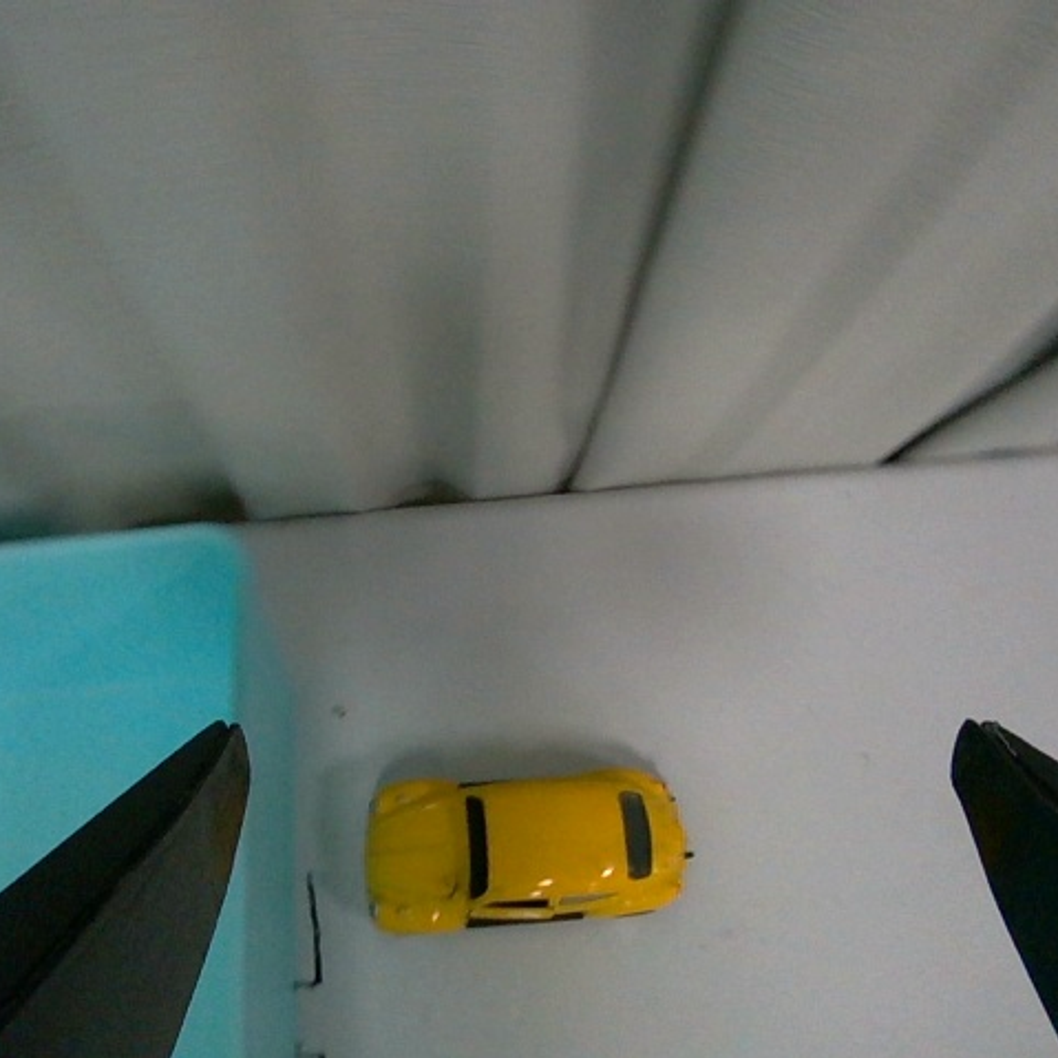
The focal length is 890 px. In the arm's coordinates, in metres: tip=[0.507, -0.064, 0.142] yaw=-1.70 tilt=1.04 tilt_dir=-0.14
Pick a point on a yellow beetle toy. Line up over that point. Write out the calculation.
Yellow beetle toy: pixel (524, 849)
Going straight down, the gripper lands at: (509, 922)
Gap right in the image: about 0.004 m
Gap up in the image: about 0.019 m
Image right, in the arm's axes = (cos(yaw), sin(yaw)) = (cos(-1.70), sin(-1.70)) = (-0.129, -0.992)
Image up, in the arm's axes = (-sin(yaw), cos(yaw)) = (0.992, -0.129)
Move = gap right * image right + gap up * image up = 0.004 * (-0.129, -0.992) + 0.019 * (0.992, -0.129) = (0.018, -0.006) m
New position = tip + move = (0.507, -0.064) + (0.018, -0.006) = (0.525, -0.070) m
Length of the move = sqrt(0.018^2 + (-0.006)^2) = 0.019 m
Lined up before moving (within 0.02 m)? 0.019 < 0.02, so yes
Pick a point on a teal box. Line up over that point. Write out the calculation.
Teal box: pixel (3, 727)
Going straight down, the gripper lands at: (509, 922)
Gap right in the image: about -0.174 m
Gap up in the image: about 0.060 m
Image right, in the arm's axes = (cos(yaw), sin(yaw)) = (cos(-1.70), sin(-1.70)) = (-0.129, -0.992)
Image up, in the arm's axes = (-sin(yaw), cos(yaw)) = (0.992, -0.129)
Move = gap right * image right + gap up * image up = -0.174 * (-0.129, -0.992) + 0.060 * (0.992, -0.129) = (0.082, 0.165) m
New position = tip + move = (0.507, -0.064) + (0.082, 0.165) = (0.589, 0.101) m
Length of the move = sqrt(0.082^2 + 0.165^2) = 0.184 m
Lined up before moving (within 0.02 m)? 0.184 >= 0.02, so no
